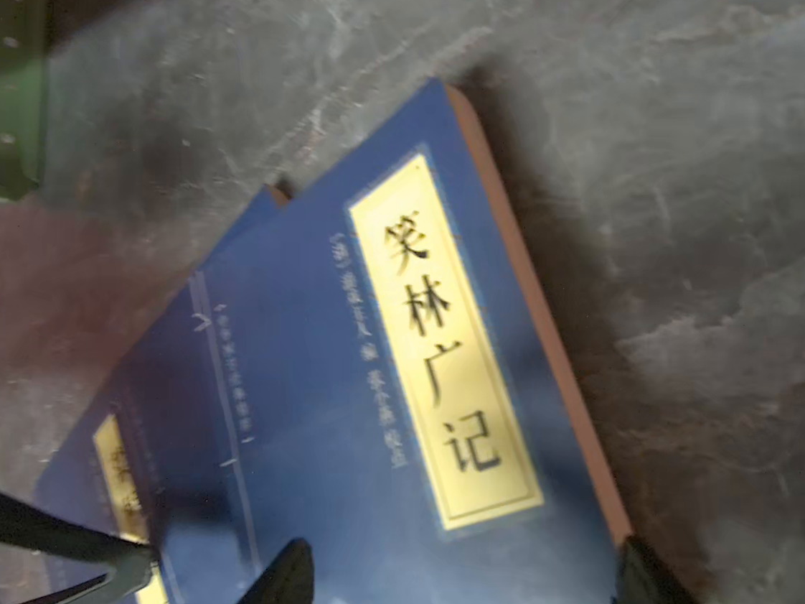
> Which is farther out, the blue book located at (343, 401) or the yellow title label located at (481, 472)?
It's the blue book.
